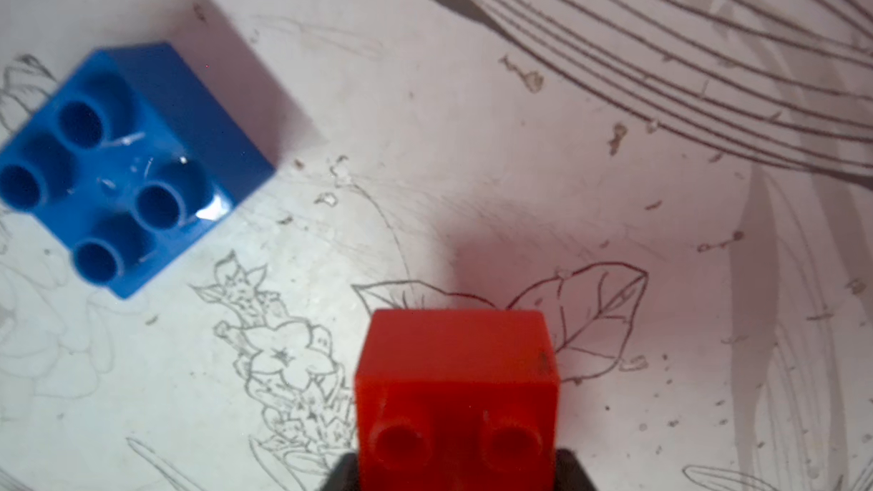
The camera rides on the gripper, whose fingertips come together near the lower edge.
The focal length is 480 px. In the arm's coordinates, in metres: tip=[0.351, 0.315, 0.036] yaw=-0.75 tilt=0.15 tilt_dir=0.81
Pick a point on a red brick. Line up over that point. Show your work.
Red brick: at (454, 454)
Going straight down, the gripper lands at: (461, 480)
Gap right in the picture ≈ -0.001 m
Gap up in the picture ≈ 0.018 m
Picture right, in the arm's axes = (cos(yaw), sin(yaw)) = (cos(-0.75), sin(-0.75)) = (0.732, -0.682)
Picture up, in the arm's axes = (-sin(yaw), cos(yaw)) = (0.682, 0.732)
Move = gap right × picture right + gap up × picture up = -0.001 × (0.732, -0.682) + 0.018 × (0.682, 0.732) = (0.012, 0.014) m
New position = tip + move = (0.351, 0.315) + (0.012, 0.014) = (0.363, 0.329) m
Distance to move = √(0.012² + 0.014²) = 0.018 m
Lined up already (within 0.02 m)? 0.018 < 0.02, so yes
